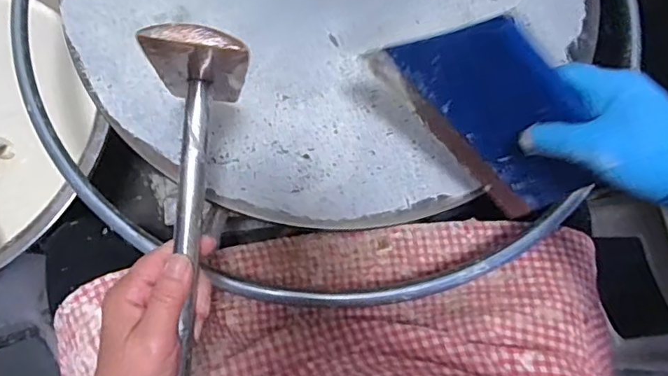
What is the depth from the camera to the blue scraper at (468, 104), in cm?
40.7
